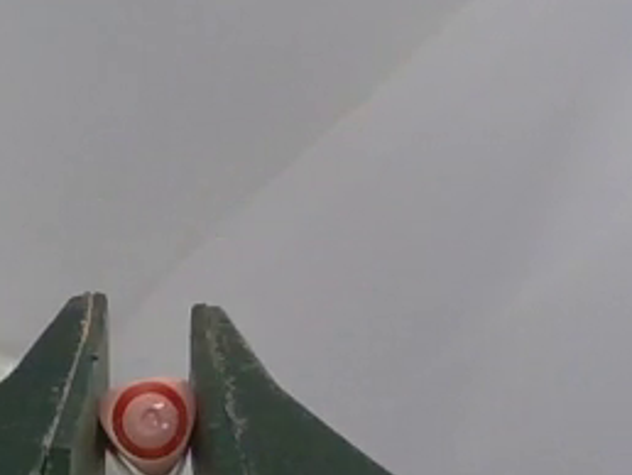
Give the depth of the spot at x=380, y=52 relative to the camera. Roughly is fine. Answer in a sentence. Looking through the camera, the spot at x=380, y=52 is about 0.87 m away.
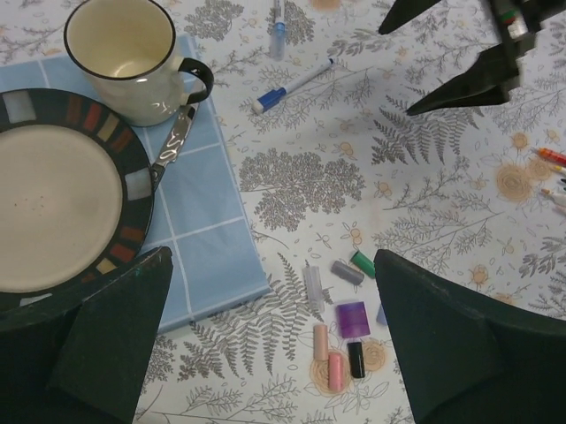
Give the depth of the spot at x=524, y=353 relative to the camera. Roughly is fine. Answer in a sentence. Looking through the camera, the spot at x=524, y=353 is about 0.06 m away.
